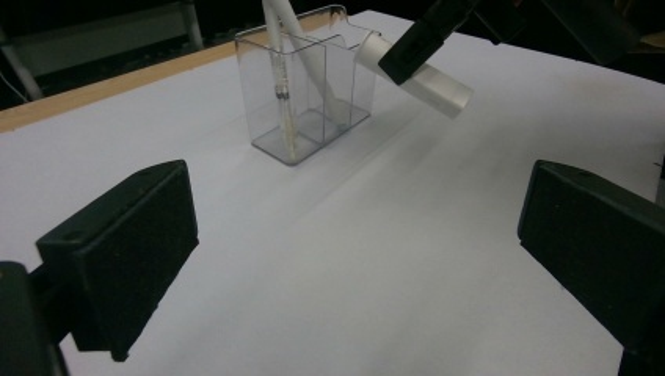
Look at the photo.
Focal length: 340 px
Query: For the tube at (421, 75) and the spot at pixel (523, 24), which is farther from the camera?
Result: The tube at (421, 75) is the more distant one.
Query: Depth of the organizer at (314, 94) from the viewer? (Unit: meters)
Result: Around 0.280 meters.
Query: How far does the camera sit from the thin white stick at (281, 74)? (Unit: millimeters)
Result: 247 millimeters or so.
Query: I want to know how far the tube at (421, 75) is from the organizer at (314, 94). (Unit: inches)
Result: roughly 3.4 inches
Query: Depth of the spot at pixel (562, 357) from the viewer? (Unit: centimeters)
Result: The camera is 18.5 centimeters from the spot at pixel (562, 357).
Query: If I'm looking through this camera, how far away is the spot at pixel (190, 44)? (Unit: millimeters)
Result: About 1846 millimeters from the camera.
